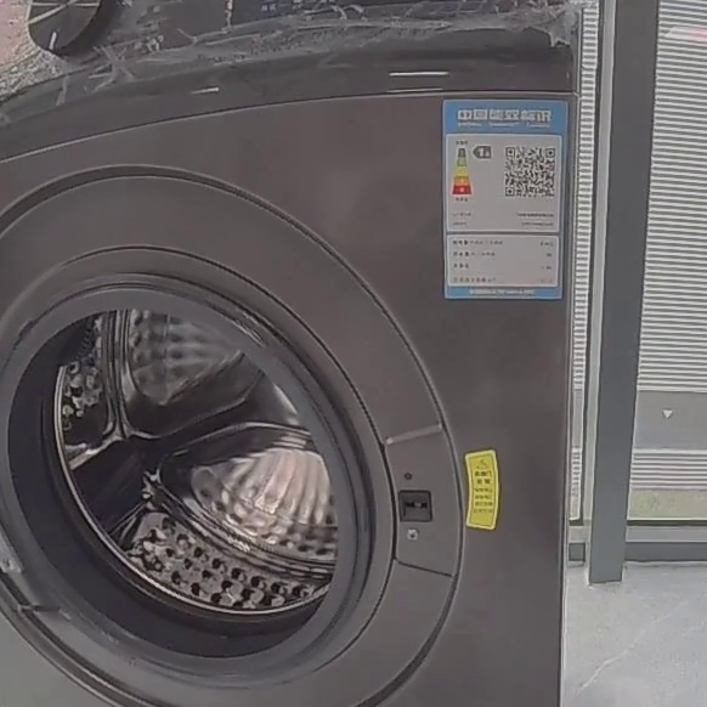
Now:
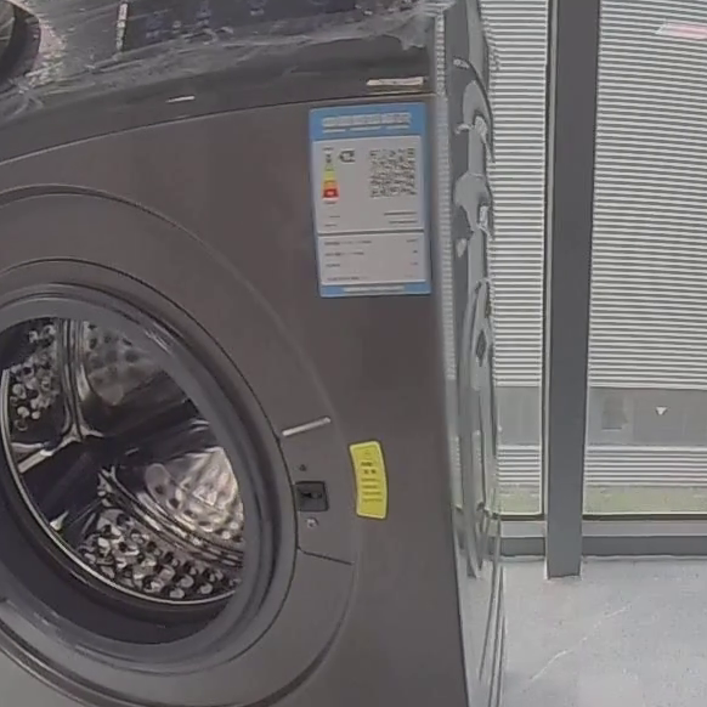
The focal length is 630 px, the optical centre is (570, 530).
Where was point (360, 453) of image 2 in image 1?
[474, 462]
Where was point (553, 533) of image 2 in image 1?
[594, 539]
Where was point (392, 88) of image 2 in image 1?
[535, 83]
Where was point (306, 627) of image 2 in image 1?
[396, 640]
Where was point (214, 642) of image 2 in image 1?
[293, 655]
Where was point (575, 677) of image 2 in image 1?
[624, 684]
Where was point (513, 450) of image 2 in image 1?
hidden
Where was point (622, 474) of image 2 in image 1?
[661, 479]
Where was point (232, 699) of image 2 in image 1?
out of view
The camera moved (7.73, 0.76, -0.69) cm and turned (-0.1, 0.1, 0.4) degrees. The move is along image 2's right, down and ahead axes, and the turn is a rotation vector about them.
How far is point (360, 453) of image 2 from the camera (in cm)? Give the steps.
Same point in image 1: (474, 462)
Lens distortion: too large to triangulate
Estimated depth ~ 40.4 cm
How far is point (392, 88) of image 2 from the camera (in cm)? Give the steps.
Same point in image 1: (535, 83)
Lens distortion: too large to triangulate
Estimated depth ~ 30.1 cm
